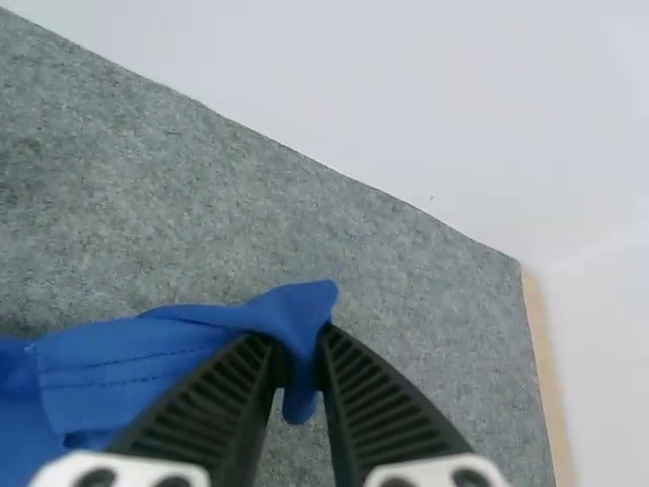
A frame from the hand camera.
Query: Tell me the distance from the viewpoint to the spot at pixel (277, 93). Tell me briefly.
Result: The camera depth at the spot at pixel (277, 93) is 36cm.
Query: Please identify which of the spot at pixel (299, 155) and the spot at pixel (253, 289) is nearest the camera. Answer in a sentence.
Result: Looking at the spot at pixel (299, 155) and the spot at pixel (253, 289), what sits nearer the lens is the spot at pixel (253, 289).
Query: What depth does the camera see the spot at pixel (456, 238) at? Tell me briefly.
Result: The depth of the spot at pixel (456, 238) is 49cm.
Query: Work out how far the spot at pixel (615, 456) is from the camera's viewpoint. Answer in a sentence.
Result: Looking through the camera, the spot at pixel (615, 456) is about 41cm away.
